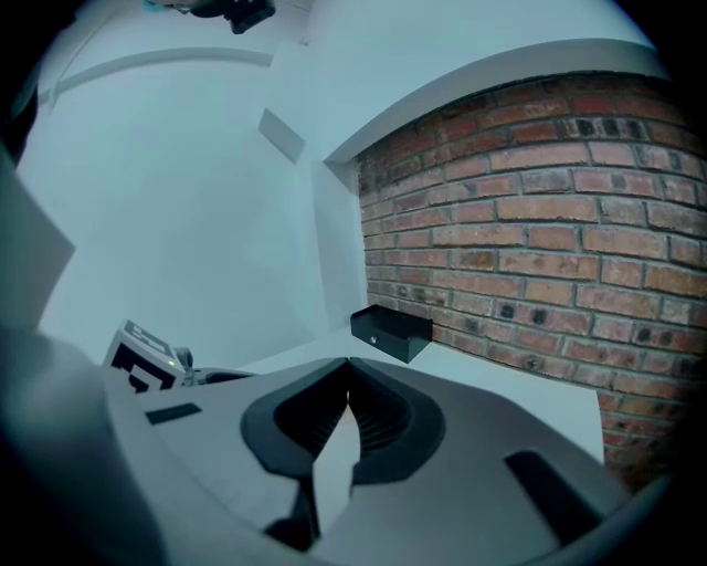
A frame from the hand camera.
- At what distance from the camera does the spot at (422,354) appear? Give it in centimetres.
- It's about 43.6 cm away.
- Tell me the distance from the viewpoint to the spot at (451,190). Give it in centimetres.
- It's about 36.6 cm away.
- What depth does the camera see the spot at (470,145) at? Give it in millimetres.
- 292 mm.
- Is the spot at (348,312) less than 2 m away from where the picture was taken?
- yes
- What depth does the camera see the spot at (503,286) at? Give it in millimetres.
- About 310 mm.
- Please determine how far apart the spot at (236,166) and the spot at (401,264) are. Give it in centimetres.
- They're about 71.2 cm apart.
